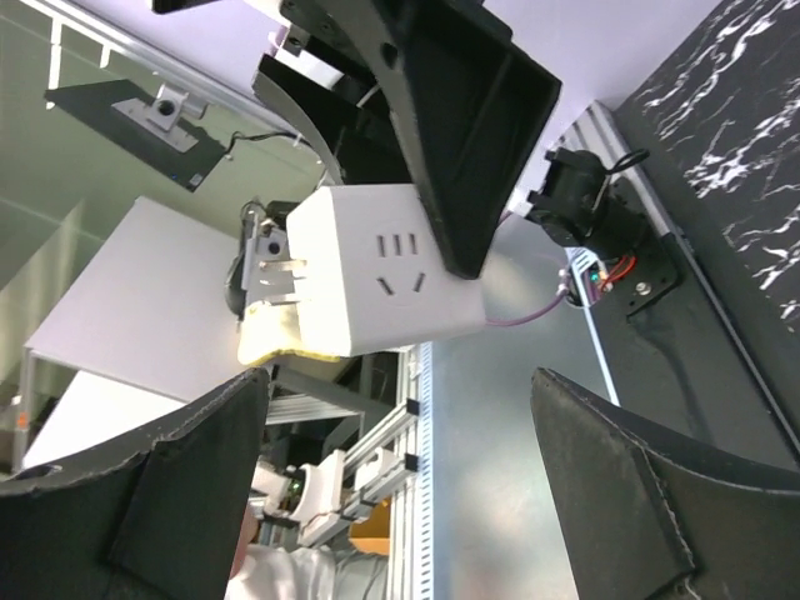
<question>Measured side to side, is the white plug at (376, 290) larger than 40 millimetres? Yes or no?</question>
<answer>yes</answer>
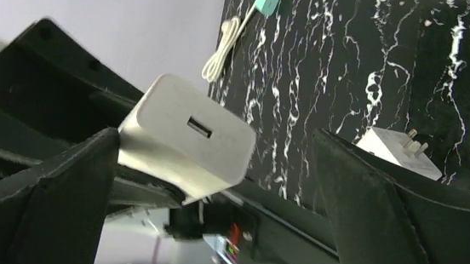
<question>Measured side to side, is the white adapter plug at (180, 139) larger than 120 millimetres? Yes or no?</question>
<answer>no</answer>
